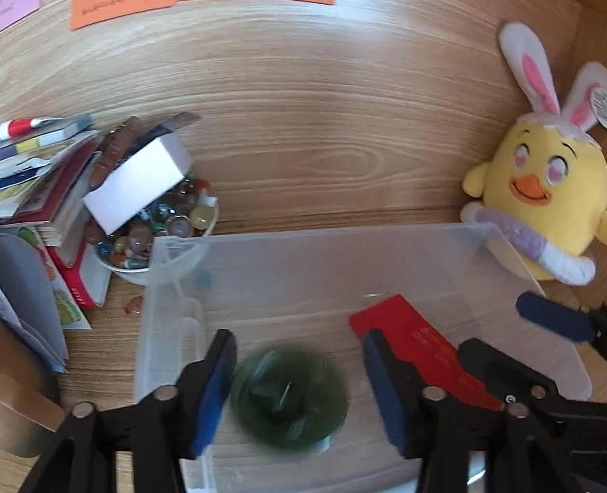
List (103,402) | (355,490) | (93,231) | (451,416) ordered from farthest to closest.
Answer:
(93,231) > (103,402) > (355,490) > (451,416)

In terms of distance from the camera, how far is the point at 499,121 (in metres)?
0.28

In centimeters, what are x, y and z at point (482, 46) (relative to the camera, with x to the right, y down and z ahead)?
(18.0, -20.6, 20.8)

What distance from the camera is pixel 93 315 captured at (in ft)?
0.67

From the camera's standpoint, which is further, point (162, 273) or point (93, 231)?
point (93, 231)

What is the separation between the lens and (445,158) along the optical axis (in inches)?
11.98

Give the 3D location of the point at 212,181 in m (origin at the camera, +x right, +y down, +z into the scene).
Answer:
(-0.085, -0.061, 0.265)

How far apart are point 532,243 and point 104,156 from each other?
1.099 ft

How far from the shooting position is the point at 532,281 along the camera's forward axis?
0.565 ft

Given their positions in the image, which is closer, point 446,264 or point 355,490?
point 355,490

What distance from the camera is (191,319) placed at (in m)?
0.20

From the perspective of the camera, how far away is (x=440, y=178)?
32.3cm

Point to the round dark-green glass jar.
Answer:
[289,401]

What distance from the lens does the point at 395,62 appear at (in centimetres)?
22.0

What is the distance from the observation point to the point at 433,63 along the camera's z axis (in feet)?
0.73

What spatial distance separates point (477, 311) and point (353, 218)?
6.53 inches

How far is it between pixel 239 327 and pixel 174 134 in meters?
0.16

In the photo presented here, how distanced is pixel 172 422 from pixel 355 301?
7.36 inches
